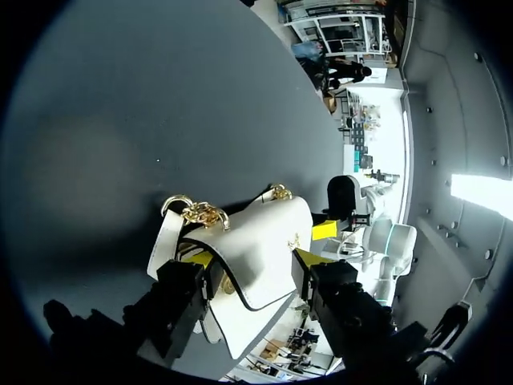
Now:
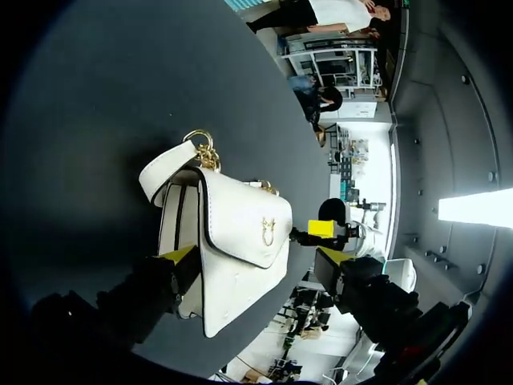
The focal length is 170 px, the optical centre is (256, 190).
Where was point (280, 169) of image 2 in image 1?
[295, 162]
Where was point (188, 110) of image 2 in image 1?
[181, 139]
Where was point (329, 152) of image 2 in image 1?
[341, 118]
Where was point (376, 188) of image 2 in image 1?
[389, 155]
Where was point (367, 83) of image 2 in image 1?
[376, 48]
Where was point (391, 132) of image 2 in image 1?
[403, 99]
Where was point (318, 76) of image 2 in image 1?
[324, 42]
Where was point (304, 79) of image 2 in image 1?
[310, 45]
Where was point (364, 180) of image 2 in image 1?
[377, 146]
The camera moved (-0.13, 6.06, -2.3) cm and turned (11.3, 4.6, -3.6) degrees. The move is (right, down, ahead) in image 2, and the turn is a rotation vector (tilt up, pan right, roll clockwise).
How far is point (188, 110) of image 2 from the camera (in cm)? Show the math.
Match in image 1: (181, 139)
Lens distortion: too large to triangulate
Estimated depth ≈ 15.0 cm
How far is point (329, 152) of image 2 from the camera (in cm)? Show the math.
Match in image 1: (341, 118)
Lens distortion: too large to triangulate
Estimated depth ≈ 506.7 cm
